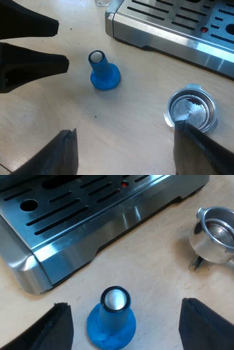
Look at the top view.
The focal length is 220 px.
The spot at pixel (99, 49) is at a depth of 16.5 inches.
When the spot at pixel (194, 58) and the spot at pixel (52, 62) are compared by distance to the camera, the closer is the spot at pixel (52, 62).
The holder at (190, 109) has a depth from the camera of 11.7 inches.
From where the picture was taken, the spot at pixel (7, 149) is about 14.5 inches away.
The spot at pixel (92, 70) and the spot at pixel (52, 62) differ in depth, and the closer of them is the spot at pixel (52, 62).
The distance from the camera to the spot at pixel (158, 144) is 13.1 inches.
The direct distance between the holder at (190, 109) and the spot at pixel (99, 49) works out to 8.1 inches.
Measured point to point, the spot at pixel (92, 70) and the spot at pixel (158, 144) are 6.8 inches apart.
